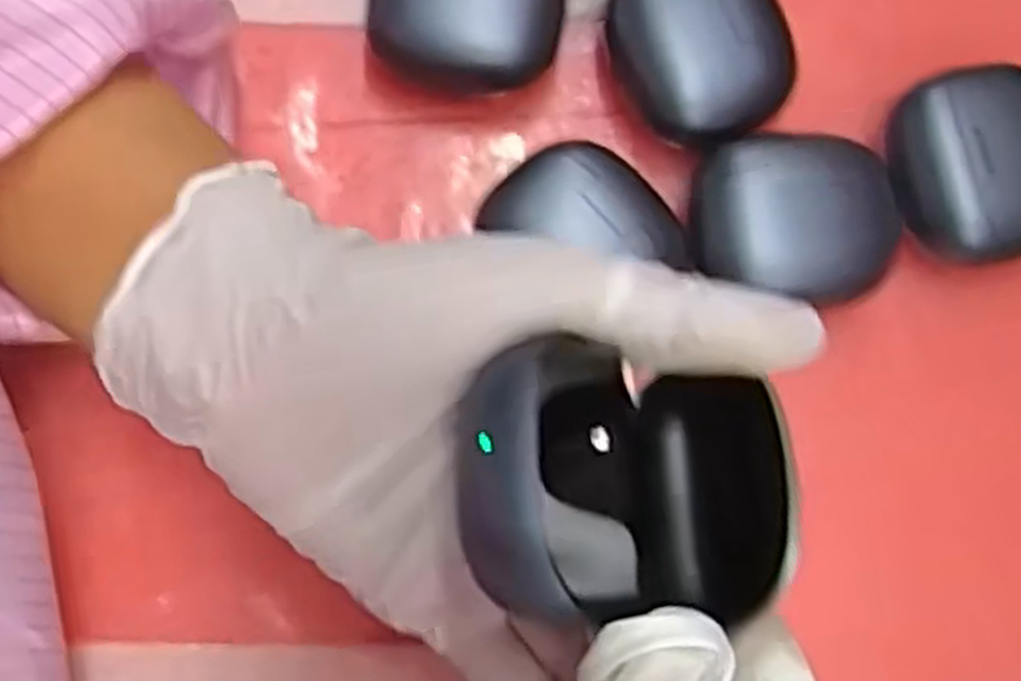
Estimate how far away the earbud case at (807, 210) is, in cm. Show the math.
Endpoints: (688, 219), (901, 219)
Real span ≈ 6.1 cm
Apparent span = 901 - 688 = 213 px
Focal length ≈ 1030 px
Distance from the camera = focal length * real span / apparent span = 1030 * 6.1 / 213 = 29.5 cm
